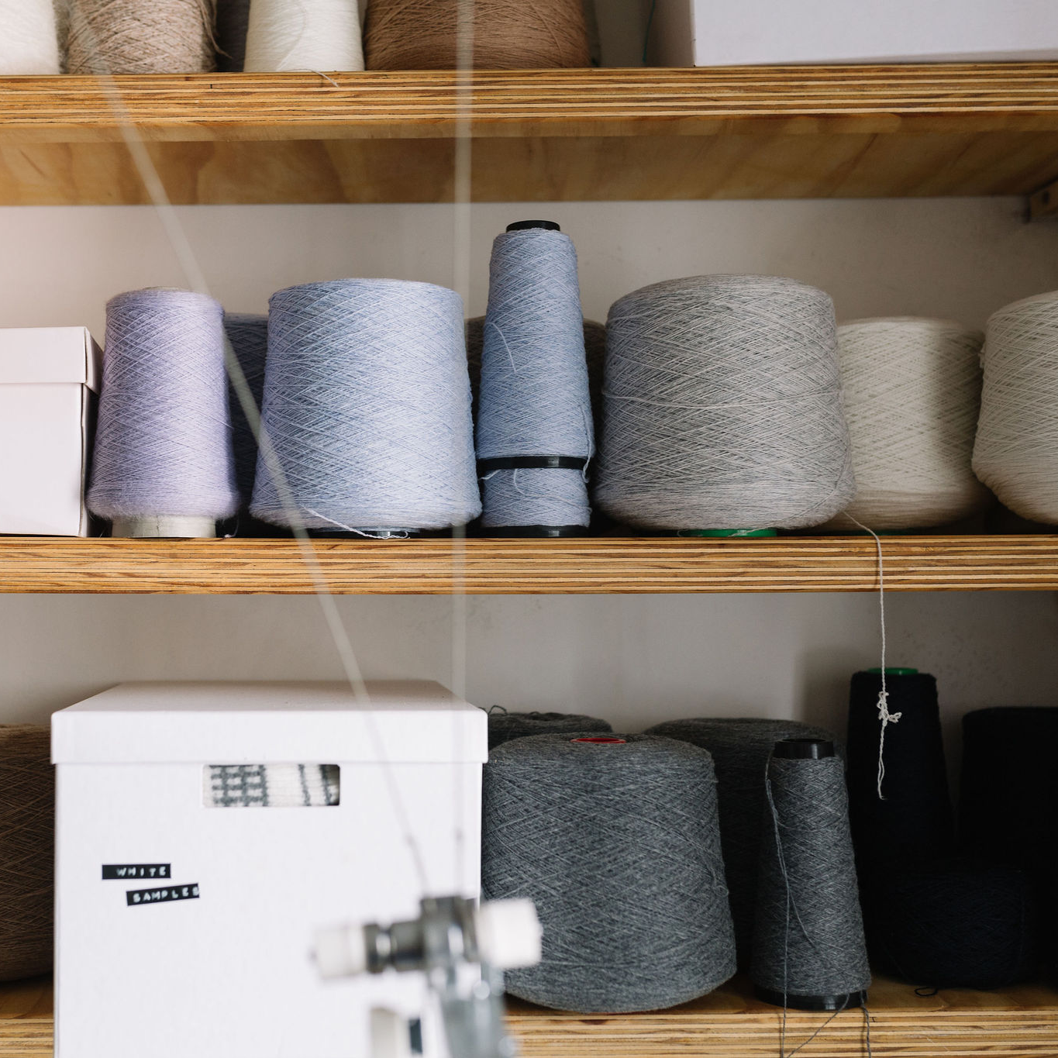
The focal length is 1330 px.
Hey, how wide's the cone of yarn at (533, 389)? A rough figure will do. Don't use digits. seventy-seven millimetres
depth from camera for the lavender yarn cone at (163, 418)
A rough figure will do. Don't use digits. nine hundred thirteen millimetres
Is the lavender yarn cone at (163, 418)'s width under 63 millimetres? no
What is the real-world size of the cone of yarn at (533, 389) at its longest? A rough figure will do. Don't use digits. two hundred twenty-three millimetres
